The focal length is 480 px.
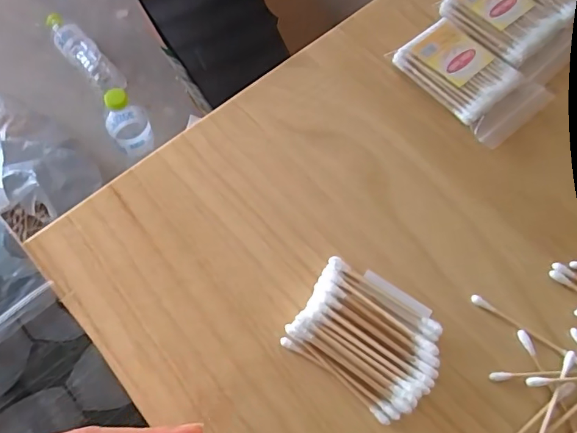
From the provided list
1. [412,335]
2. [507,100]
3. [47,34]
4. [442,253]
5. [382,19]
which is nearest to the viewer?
[412,335]

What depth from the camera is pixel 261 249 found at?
283 millimetres

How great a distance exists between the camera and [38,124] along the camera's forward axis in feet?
2.77

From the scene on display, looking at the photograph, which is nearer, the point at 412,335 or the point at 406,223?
the point at 412,335

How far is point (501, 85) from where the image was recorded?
0.31 metres

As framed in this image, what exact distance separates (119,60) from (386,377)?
3.003 feet

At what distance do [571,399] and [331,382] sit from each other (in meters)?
0.13

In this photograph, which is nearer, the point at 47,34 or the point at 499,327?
the point at 499,327

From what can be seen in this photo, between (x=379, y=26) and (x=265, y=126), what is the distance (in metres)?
0.12

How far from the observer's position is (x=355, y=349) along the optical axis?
244mm

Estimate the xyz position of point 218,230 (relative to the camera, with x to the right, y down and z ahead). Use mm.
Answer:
(-42, 9, 288)

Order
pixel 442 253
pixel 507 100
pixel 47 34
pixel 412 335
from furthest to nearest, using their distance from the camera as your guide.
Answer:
1. pixel 47 34
2. pixel 507 100
3. pixel 442 253
4. pixel 412 335

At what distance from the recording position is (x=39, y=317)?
0.26 meters

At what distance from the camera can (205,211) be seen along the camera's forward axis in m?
0.29

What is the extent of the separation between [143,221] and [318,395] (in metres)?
0.14

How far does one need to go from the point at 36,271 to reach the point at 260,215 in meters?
0.13

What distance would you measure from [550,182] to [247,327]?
209 mm

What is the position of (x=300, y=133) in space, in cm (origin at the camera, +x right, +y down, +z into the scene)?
(0.8, -5.5, 31.5)

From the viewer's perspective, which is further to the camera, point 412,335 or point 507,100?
point 507,100

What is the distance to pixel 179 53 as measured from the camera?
2.878ft

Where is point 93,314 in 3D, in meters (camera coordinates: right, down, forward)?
(-0.108, 0.054, 0.264)

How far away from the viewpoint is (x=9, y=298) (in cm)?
26.1

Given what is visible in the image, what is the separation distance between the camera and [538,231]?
0.949 ft
